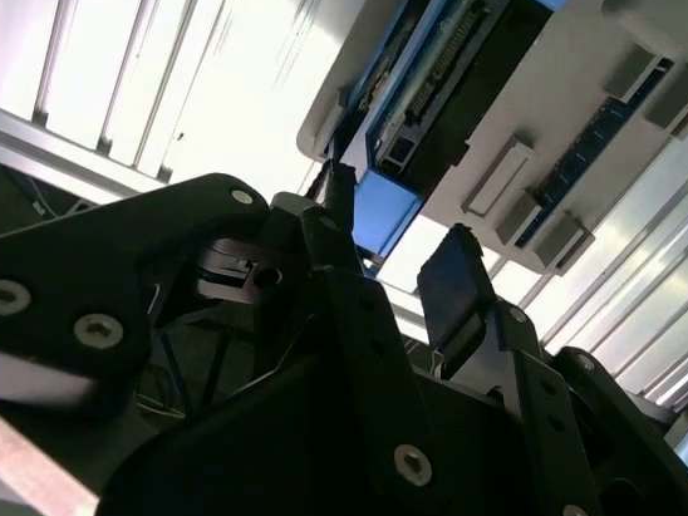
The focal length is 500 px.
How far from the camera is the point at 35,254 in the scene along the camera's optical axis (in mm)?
72

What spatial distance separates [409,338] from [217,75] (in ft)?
0.794

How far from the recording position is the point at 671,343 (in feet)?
1.334

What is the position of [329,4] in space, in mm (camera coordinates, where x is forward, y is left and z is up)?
(280, 8, 144)

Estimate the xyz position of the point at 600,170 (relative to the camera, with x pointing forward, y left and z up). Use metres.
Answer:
(0.322, -0.170, 0.058)

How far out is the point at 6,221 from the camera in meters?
1.276

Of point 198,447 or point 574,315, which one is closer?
point 198,447

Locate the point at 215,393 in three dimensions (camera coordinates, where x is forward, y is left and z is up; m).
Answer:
(1.504, 0.383, -0.404)

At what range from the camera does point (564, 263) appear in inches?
13.06

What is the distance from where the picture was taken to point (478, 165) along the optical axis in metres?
0.318

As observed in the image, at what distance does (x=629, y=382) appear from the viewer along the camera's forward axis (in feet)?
1.407

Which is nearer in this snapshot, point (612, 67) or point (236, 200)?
point (236, 200)

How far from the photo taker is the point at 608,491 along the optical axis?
0.091 meters

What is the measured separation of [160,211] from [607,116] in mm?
287

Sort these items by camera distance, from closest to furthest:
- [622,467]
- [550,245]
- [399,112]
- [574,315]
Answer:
[622,467] → [399,112] → [550,245] → [574,315]

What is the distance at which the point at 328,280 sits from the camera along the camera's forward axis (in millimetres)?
91

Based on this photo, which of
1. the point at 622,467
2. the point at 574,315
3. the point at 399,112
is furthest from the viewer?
the point at 574,315

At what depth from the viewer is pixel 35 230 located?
0.076 metres

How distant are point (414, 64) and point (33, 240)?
14.1 cm

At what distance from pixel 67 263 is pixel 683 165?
14.85 inches

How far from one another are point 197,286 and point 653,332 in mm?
416

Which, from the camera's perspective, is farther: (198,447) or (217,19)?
(217,19)

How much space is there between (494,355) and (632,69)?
25.1 cm
